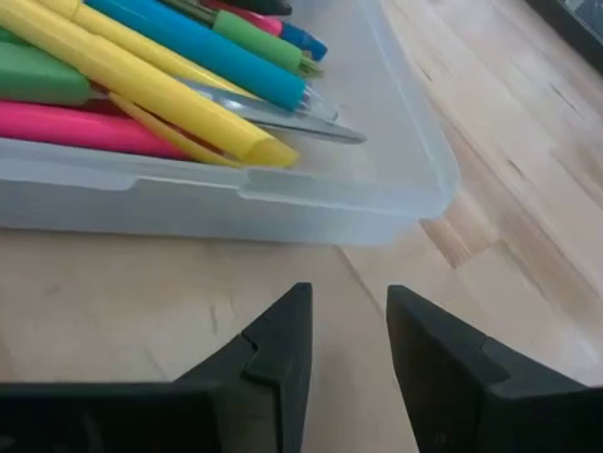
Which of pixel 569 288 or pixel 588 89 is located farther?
pixel 588 89

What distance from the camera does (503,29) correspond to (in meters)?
0.311

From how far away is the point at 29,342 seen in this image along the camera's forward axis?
8.3 centimetres

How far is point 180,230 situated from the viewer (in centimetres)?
10.4

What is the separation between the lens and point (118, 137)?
0.103 meters

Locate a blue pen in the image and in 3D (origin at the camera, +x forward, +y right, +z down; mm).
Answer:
(205,57), at (119, -28, -49)

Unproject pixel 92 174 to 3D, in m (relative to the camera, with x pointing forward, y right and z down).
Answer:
(0.084, -0.042, -0.011)

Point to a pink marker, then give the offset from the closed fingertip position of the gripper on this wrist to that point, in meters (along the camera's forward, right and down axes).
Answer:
(48, 122), offset (-0.012, -0.073, -0.043)

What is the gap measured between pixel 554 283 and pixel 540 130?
11.6cm

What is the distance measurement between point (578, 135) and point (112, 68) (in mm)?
288

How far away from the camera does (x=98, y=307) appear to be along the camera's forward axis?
9.1cm

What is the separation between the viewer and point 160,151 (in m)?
0.108

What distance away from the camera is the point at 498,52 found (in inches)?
10.95

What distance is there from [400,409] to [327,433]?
24 millimetres

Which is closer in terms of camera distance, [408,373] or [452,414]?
[452,414]

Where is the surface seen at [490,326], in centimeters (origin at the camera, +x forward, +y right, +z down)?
(14.4, 6.8, 3.6)

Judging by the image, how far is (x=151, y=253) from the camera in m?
0.102

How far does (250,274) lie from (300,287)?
0.61 inches

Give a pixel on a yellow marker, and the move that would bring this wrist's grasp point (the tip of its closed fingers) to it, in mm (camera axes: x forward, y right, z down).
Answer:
(148, 76), offset (-7, -51, -56)

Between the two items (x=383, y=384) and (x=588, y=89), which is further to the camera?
(x=588, y=89)
